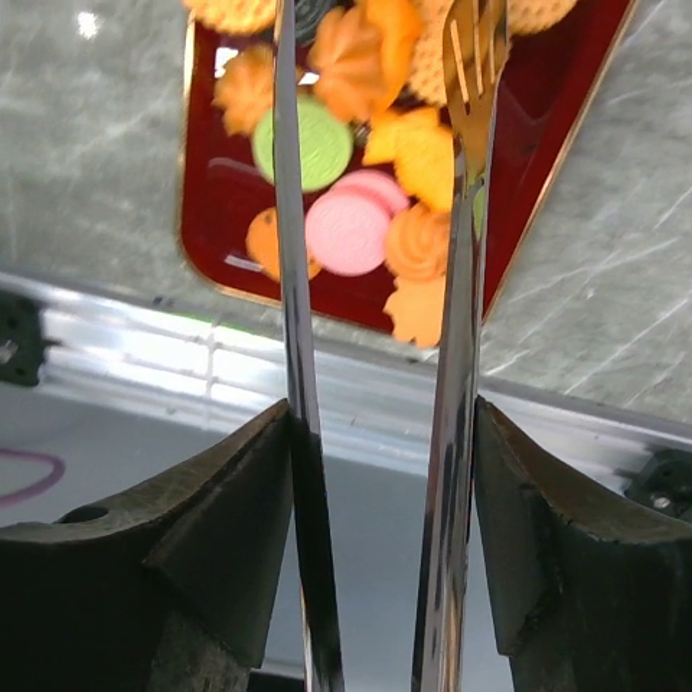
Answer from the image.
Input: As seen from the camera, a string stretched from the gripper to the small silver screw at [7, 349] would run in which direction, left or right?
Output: Left.
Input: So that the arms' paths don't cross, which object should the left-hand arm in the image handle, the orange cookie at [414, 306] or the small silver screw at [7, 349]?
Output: The small silver screw.
